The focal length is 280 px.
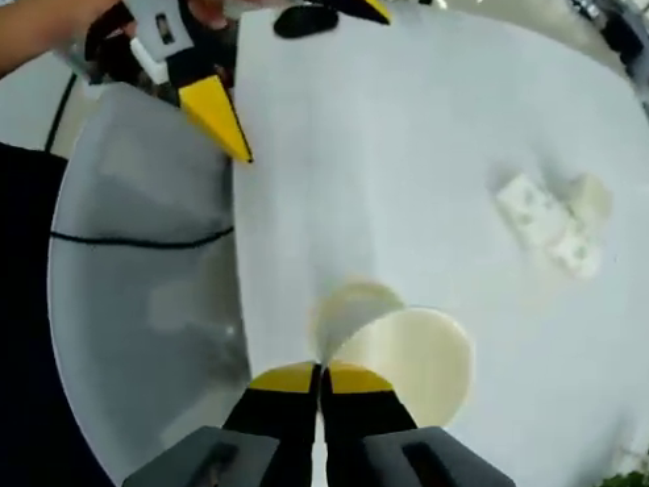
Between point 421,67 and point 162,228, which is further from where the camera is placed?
point 421,67

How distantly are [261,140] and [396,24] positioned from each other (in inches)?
11.99

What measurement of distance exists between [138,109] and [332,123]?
0.216 meters

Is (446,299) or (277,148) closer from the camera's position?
(446,299)

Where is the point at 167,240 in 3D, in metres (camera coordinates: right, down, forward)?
(-0.159, -0.003, 0.252)

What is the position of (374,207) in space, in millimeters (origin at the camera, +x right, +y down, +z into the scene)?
(54, -39, 296)

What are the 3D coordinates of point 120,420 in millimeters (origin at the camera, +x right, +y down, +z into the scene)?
(-184, 164, 164)

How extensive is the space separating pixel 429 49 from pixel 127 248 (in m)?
0.474

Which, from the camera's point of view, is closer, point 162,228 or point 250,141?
point 162,228

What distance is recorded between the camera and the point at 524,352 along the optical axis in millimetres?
270

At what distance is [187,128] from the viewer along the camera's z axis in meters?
0.255

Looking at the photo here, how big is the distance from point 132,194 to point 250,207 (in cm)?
13.0

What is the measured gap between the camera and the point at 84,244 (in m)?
0.168

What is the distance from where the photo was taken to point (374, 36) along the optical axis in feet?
1.093

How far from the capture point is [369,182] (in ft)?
0.983

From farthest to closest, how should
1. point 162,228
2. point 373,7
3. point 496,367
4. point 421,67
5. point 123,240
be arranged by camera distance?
point 421,67
point 496,367
point 162,228
point 123,240
point 373,7

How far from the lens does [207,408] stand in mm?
261

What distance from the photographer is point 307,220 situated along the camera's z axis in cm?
29.4

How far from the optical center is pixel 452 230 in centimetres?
29.1

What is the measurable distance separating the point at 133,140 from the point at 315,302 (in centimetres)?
24.1

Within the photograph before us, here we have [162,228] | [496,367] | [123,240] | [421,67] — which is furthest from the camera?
[421,67]

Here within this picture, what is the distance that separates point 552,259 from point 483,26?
17.27 inches

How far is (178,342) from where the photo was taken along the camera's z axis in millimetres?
251
